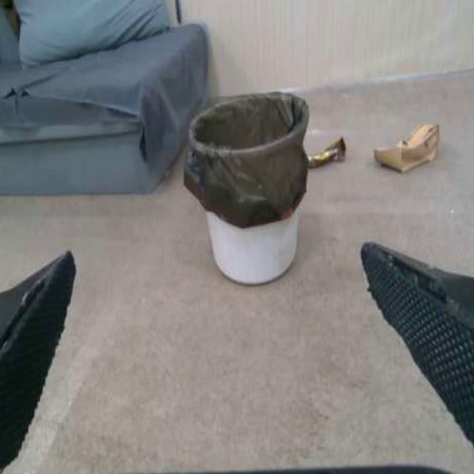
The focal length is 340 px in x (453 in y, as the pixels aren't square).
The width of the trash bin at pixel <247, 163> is 23.5 centimetres.
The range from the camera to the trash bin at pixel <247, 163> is 59.4 centimetres.
